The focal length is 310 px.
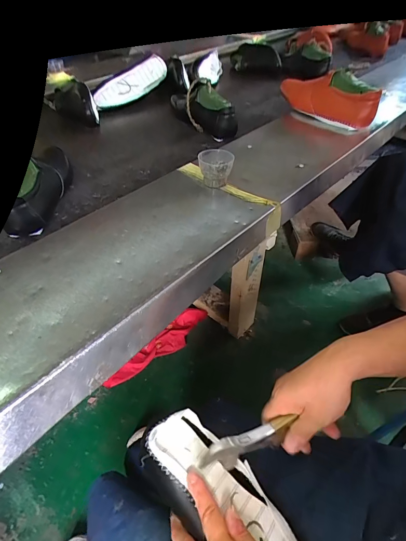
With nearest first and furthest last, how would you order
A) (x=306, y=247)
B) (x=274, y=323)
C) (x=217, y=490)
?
(x=217, y=490)
(x=274, y=323)
(x=306, y=247)

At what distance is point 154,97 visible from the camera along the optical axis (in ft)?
3.358

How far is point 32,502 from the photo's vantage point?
82.8cm

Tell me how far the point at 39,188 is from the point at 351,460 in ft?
2.093

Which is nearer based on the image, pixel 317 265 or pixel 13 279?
pixel 13 279

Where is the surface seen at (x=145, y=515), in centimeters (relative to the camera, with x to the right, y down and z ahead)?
(-7.5, 32.1, 40.9)

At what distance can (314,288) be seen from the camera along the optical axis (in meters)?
1.311

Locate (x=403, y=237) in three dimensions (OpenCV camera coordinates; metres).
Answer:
(0.558, -0.093, 0.869)

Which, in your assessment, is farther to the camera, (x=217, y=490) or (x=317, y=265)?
(x=317, y=265)

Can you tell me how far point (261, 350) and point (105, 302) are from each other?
843mm

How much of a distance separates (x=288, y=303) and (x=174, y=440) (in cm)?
95.5

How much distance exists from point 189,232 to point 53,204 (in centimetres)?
29.3

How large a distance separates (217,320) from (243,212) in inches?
26.96

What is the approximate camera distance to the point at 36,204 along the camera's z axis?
1.790 ft

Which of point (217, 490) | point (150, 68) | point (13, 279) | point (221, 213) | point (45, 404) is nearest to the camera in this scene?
point (45, 404)

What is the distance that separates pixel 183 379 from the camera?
105.3cm

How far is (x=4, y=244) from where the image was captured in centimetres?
55.4

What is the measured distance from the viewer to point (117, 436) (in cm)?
92.9

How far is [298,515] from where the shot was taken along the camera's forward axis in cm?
35.4

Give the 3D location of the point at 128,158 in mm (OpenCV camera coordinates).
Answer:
(-177, -266, 741)

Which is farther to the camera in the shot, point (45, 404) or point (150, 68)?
point (150, 68)

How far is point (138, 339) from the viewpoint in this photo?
0.387 meters

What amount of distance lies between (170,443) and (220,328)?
0.773 m
